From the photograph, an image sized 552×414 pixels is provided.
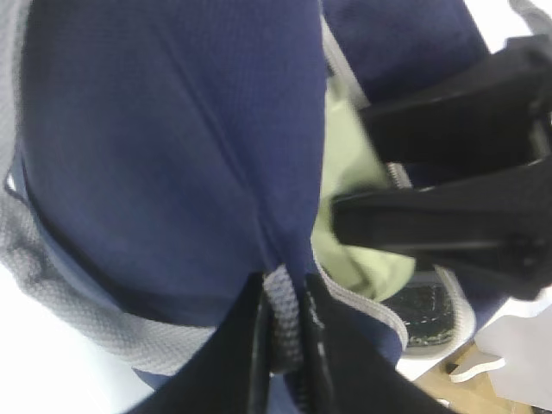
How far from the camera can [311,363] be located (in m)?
0.075

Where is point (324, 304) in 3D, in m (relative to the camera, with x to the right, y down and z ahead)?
(0.011, 0.025, 0.097)

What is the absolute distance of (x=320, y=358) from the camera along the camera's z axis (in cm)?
7.7

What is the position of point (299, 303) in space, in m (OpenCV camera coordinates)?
(0.006, 0.025, 0.098)

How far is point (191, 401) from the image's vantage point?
63 millimetres

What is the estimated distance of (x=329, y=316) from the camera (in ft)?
0.302

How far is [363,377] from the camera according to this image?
0.070m

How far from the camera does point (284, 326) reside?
0.321ft

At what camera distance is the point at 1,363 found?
0.210 m

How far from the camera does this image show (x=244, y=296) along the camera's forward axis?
0.101m

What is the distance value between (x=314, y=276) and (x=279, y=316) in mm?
16

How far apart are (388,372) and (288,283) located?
0.039m

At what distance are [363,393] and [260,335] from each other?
27 mm

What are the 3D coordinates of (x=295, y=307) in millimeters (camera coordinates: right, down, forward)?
(5, 26, 97)

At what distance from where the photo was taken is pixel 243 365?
74 mm
